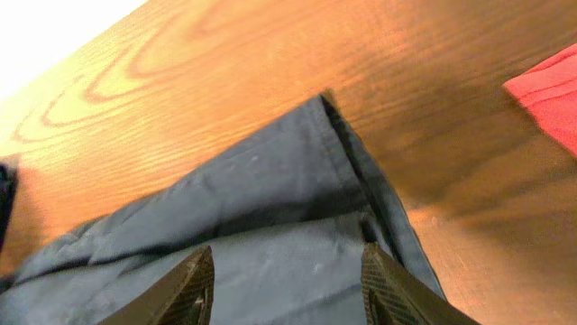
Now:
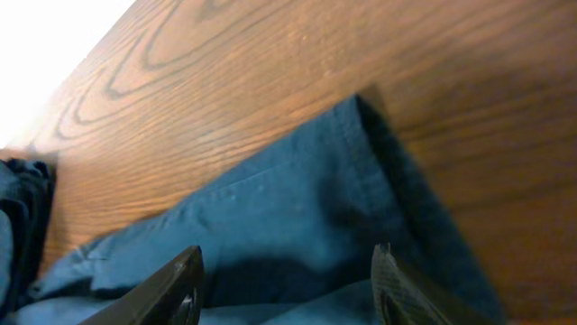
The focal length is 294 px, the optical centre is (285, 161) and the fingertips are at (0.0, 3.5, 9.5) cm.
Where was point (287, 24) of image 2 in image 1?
[266, 48]
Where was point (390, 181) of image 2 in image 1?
[343, 144]
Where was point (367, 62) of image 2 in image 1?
[324, 75]
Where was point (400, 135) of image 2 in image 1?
[346, 119]
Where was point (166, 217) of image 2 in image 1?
[172, 188]
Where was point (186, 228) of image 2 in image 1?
[193, 193]
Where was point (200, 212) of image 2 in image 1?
[206, 179]
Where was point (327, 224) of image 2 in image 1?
[304, 174]
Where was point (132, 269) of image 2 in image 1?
[138, 235]
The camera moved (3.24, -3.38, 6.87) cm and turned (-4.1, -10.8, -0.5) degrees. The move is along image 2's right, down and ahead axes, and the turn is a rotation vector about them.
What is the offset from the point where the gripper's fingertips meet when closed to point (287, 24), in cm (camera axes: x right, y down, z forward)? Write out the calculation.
Same point in image 1: (266, 48)
Lens distortion: small
With the camera's turn undone = (266, 48) rotated by (4.1, 10.8, 0.5) degrees = (323, 22)
Disparity in x = 323 - 287 = 36 px
Pixels from centre = 323 - 285 = 38 px
Depth = (focal length * move right - pixels from centre * move ahead) / disparity = (294 * 3.24 - 38 * 6.87) / 36 = (952.56 - 261.06) / 36 = 691.5 / 36 = 19.2 cm
Right of the camera = (x - centre x) * depth / focal length = (287 - 285) * 19.2 / 294 = 0.1 cm
Down from the camera = (y - centre y) * depth / focal length = (24 - 161) * 19.2 / 294 = -8.9 cm
From the fingertips = (right, down, depth) - fingertips = (0.1, -8.9, 19.2) - (0.0, 3.5, 9.5) = (0.1, -12.4, 9.7) cm
Would closing now pinch that exact spot? no
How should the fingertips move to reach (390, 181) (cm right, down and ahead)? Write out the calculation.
Same point in image 1: (343, 144)
Lens distortion: small
With the camera's turn undone = (343, 144) rotated by (4.1, 10.8, 0.5) degrees = (404, 122)
Disparity in y = 122 - 181 = -59 px
Pixels from centre = 122 - 161 = -39 px
Depth = (focal length * move down - pixels from centre * move ahead) / disparity = (294 * (-3.38) - (-39) * 6.87) / (-59) = (-993.72 - (-267.93)) / (-59) = -725.79 / (-59) = 12.3 cm
Right of the camera = (x - centre x) * depth / focal length = (390 - 285) * 12.3 / 294 = 4.4 cm
Down from the camera = (y - centre y) * depth / focal length = (181 - 161) * 12.3 / 294 = 0.8 cm
From the fingertips = (right, down, depth) - fingertips = (4.4, 0.8, 12.3) - (0.0, 3.5, 9.5) = (4.4, -2.7, 2.8) cm
Would closing now pinch that exact spot? no
